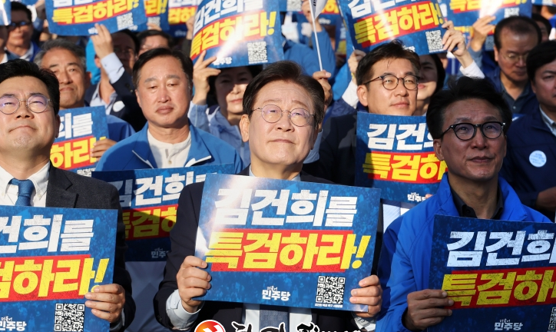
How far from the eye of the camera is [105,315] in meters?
3.11

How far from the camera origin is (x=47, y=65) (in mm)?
5997

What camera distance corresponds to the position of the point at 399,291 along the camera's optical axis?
3170mm

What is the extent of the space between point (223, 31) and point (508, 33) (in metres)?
2.64

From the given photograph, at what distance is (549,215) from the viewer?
5.17 meters

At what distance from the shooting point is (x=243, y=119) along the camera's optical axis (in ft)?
11.9

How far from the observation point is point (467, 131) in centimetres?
348

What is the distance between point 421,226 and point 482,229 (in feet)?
1.15

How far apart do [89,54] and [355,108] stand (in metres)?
3.58

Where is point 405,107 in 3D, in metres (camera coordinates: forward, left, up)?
(4.80, -0.79, 0.36)

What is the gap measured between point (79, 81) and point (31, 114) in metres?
2.60

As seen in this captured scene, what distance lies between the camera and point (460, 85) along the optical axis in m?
3.60

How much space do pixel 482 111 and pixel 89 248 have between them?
1.81 m

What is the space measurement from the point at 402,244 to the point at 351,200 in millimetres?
309

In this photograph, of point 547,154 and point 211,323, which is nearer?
point 211,323

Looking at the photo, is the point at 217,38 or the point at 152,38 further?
the point at 152,38

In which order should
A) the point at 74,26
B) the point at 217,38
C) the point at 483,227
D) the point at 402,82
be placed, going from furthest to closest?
1. the point at 74,26
2. the point at 217,38
3. the point at 402,82
4. the point at 483,227

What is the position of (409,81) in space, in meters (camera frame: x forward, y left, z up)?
(4.82, -0.81, 0.52)

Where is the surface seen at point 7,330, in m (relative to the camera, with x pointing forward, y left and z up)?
(3.08, 1.07, -0.65)

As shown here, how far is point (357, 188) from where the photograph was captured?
314 cm

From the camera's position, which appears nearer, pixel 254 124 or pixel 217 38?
pixel 254 124

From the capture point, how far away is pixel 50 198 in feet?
11.1

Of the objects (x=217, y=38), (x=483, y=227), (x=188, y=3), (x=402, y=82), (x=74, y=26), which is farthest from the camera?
(x=188, y=3)
